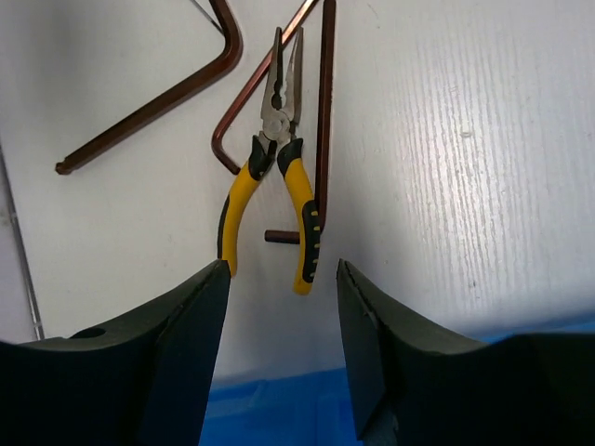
For the next grasp on the hex key at column 226, row 60, shift left or shift right?
My answer: left.
Measure the gap from the fingertips to the pliers.
10.6 centimeters, roughly.
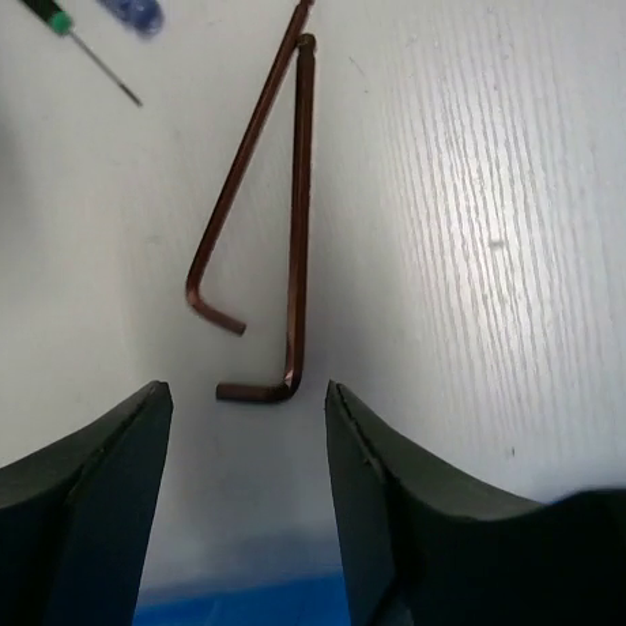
For the next grasp on the hex key at column 219, row 319, shift left or shift right?
My answer: left.
Measure the gap from the fingertips to the screwdriver.
20.0 centimeters, roughly.
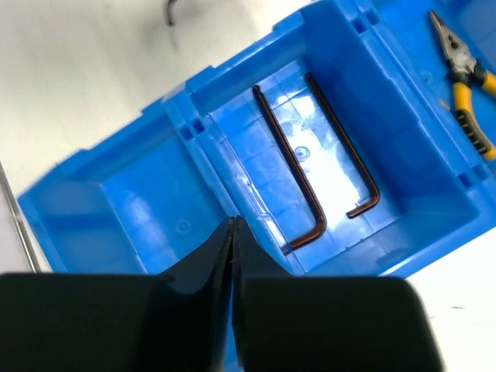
For the next grasp on the pliers at column 467, row 71, shift left or shift right?
My answer: right.
Measure the gap from the fingertips to the hex key at column 370, row 203.
21.1 centimeters, roughly.
